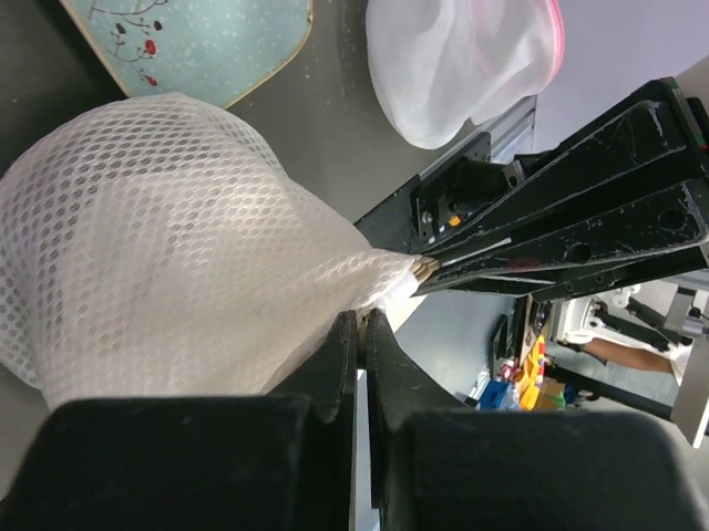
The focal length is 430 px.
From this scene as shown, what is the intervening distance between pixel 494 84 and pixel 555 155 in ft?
0.501

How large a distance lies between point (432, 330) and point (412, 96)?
1.185 feet

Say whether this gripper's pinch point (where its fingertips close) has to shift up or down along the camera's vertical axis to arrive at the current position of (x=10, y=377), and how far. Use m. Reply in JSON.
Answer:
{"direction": "down", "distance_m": 0.033}

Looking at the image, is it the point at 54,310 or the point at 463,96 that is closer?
the point at 54,310

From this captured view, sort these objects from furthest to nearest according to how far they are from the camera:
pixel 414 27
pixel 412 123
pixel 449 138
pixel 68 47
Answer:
pixel 449 138, pixel 412 123, pixel 414 27, pixel 68 47

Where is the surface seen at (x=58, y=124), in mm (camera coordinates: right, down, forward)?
(-134, -63, 190)

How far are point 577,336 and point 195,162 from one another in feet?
4.798

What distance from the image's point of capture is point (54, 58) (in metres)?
0.183

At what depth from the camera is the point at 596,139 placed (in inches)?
6.44

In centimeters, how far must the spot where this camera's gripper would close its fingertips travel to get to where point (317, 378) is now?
6.3

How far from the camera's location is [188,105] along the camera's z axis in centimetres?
18.6

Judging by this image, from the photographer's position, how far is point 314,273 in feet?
0.533

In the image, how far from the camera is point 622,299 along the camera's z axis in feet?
4.253

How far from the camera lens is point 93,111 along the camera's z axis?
169 mm

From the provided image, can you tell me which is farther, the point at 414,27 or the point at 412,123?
the point at 412,123

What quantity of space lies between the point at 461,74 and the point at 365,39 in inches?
3.25

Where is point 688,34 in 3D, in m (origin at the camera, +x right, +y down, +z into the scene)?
(0.421, -0.297, 0.550)

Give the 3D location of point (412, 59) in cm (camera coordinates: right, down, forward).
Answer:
(3.8, -15.1, 31.3)

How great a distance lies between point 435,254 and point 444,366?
541 mm

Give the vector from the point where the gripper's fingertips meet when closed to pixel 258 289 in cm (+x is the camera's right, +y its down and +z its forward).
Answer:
(-3.9, -1.0, 1.5)

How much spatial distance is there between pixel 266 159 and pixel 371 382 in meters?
0.173

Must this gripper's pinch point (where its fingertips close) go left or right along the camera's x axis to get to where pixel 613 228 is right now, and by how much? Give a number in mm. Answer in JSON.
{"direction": "right", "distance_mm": 95}

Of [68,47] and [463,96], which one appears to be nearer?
[68,47]

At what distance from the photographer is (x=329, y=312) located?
0.519 feet

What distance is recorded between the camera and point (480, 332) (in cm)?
80.6

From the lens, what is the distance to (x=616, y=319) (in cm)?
133.0

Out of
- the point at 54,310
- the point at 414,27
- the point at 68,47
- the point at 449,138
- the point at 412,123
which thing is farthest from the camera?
the point at 449,138
